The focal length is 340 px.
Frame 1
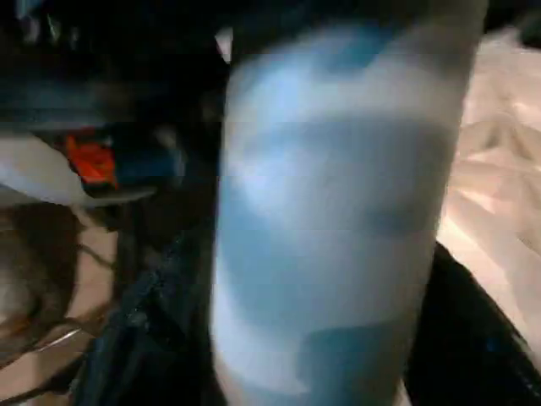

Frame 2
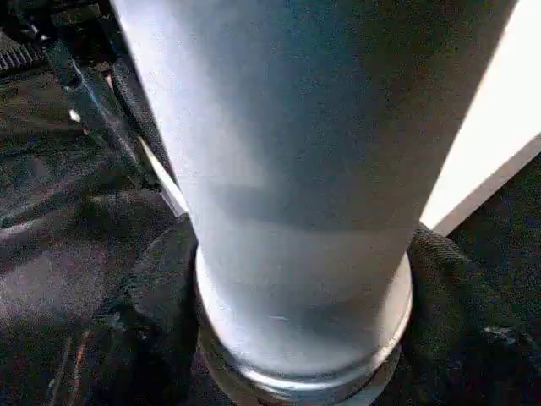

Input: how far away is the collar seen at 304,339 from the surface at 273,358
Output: In the real scene, the surface at 273,358 and the collar seen at 304,339 are separated by 0.8 cm, point to point.
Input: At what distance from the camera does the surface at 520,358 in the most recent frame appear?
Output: The range from the camera to the surface at 520,358 in the most recent frame is 5.5 cm.
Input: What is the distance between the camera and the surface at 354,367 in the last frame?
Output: In camera coordinates, the surface at 354,367 in the last frame has a depth of 7.1 cm.
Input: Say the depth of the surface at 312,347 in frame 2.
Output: From the lens, the surface at 312,347 in frame 2 is about 7.0 cm away.
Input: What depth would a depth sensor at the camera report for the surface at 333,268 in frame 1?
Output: The camera sees the surface at 333,268 in frame 1 at a depth of 5.7 cm.
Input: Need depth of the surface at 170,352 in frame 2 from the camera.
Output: From where the picture was taken, the surface at 170,352 in frame 2 is about 6.7 cm away.
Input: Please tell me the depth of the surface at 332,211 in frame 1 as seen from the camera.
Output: Measured from the camera, the surface at 332,211 in frame 1 is 5.4 cm away.
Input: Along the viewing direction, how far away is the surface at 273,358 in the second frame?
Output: From the lens, the surface at 273,358 in the second frame is about 7.1 cm away.
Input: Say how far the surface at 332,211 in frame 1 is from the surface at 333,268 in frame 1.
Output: Between the surface at 332,211 in frame 1 and the surface at 333,268 in frame 1, the distance is 1.0 cm.
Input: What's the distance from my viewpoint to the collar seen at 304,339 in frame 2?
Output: From the lens, the collar seen at 304,339 in frame 2 is about 7.0 cm away.
